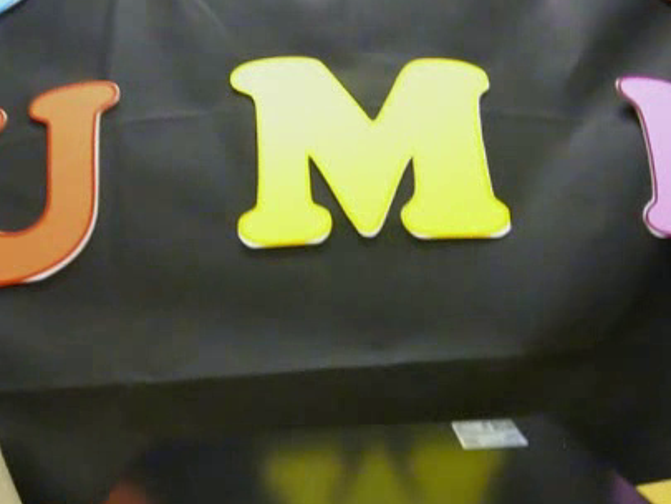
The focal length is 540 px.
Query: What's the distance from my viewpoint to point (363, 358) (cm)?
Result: 57.5 centimeters.
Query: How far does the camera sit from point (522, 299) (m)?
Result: 0.601 meters.
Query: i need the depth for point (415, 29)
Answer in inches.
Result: 24.8 inches.
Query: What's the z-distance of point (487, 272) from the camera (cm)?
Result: 60.0 centimeters.
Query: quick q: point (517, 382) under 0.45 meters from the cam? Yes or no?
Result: No.
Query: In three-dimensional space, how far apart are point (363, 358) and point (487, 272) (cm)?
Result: 18.5 centimeters.
